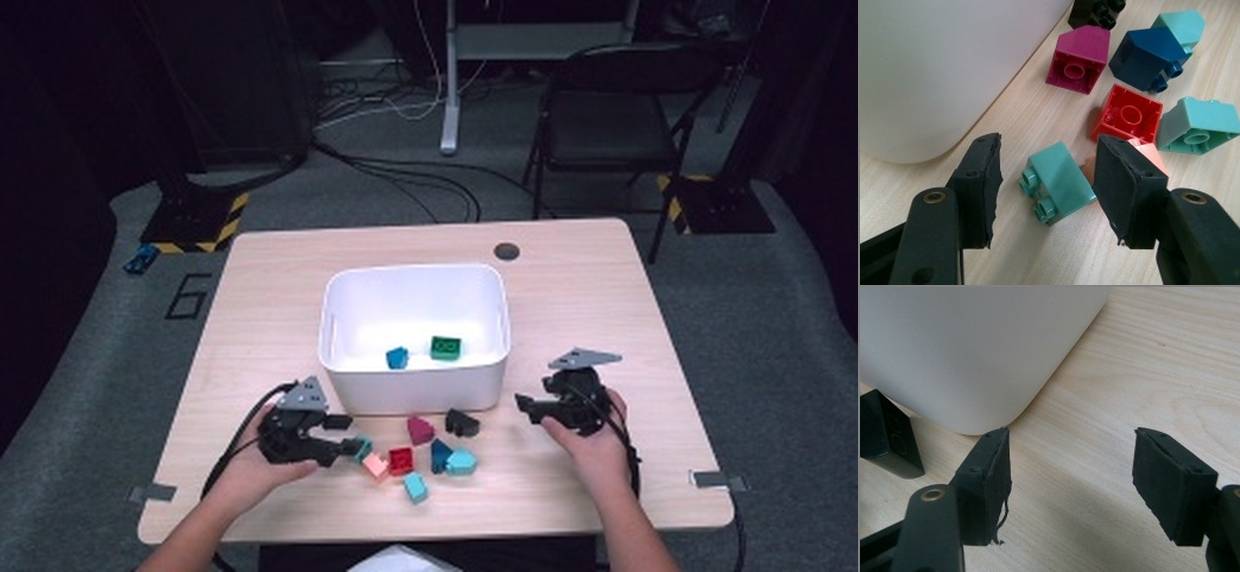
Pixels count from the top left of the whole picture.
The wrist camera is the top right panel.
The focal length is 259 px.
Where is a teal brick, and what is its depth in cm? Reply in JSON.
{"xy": [1059, 180], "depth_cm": 11.6}
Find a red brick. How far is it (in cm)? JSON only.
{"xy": [1127, 114], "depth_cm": 15.4}
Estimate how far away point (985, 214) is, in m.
0.08
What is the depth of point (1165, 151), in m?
0.17
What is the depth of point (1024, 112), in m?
0.17
